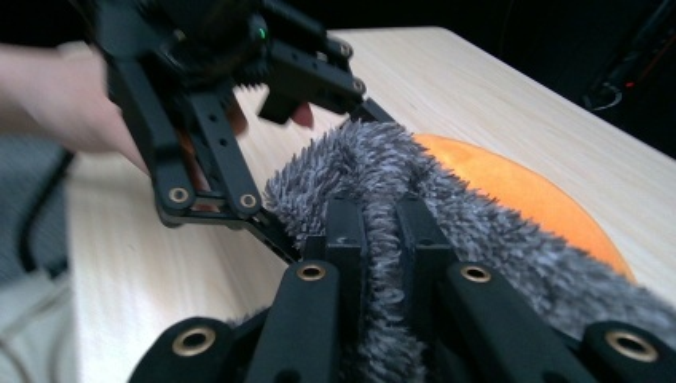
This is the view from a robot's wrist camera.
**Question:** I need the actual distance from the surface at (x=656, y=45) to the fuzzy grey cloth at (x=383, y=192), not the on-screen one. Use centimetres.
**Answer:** 176.5 centimeters

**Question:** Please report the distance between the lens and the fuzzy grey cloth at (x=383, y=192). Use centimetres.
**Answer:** 10.1 centimeters

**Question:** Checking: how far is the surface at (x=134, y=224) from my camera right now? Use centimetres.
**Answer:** 23.3 centimeters

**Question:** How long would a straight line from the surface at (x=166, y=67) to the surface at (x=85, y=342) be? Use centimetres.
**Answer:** 15.0 centimeters

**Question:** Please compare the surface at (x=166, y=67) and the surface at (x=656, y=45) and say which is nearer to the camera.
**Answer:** the surface at (x=166, y=67)

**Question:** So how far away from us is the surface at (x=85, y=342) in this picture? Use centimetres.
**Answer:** 17.7 centimeters

